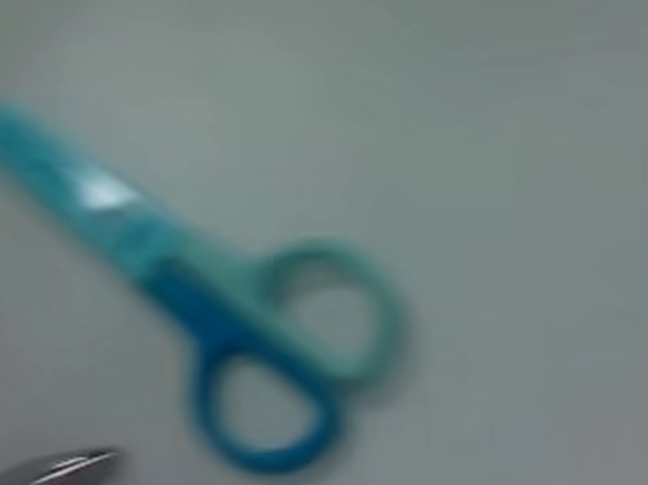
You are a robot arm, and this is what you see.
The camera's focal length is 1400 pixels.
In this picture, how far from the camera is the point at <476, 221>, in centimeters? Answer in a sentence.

The point at <476, 221> appears at a camera distance of 30.9 cm.

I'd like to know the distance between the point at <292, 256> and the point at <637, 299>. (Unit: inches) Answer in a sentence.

Measured in 3D, the distance from the point at <292, 256> to the point at <637, 299> is 2.9 in.

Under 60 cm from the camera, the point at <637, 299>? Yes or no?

Yes.

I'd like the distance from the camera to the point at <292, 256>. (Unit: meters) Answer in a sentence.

Measured from the camera, the point at <292, 256> is 0.314 m away.

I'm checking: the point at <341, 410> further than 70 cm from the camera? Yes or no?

No.

